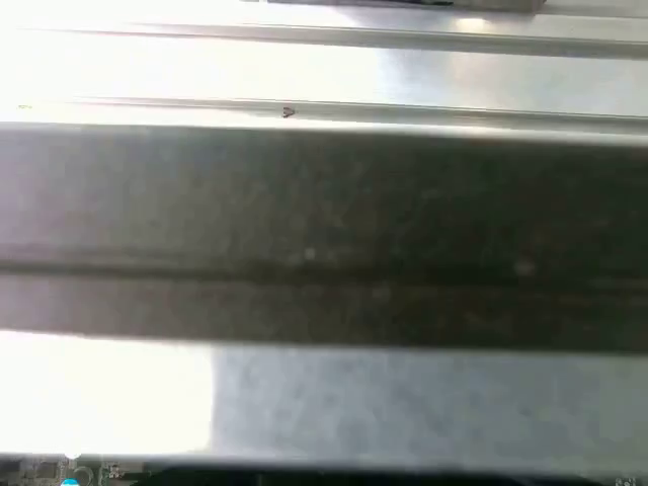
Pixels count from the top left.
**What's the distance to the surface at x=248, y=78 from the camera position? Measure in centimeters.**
20.3

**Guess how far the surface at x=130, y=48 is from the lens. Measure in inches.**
8.0

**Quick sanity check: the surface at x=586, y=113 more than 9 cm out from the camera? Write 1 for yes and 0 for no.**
1

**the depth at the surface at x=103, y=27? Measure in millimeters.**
204

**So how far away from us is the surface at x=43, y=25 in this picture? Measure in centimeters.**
20.3

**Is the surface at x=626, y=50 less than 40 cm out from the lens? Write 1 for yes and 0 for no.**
1

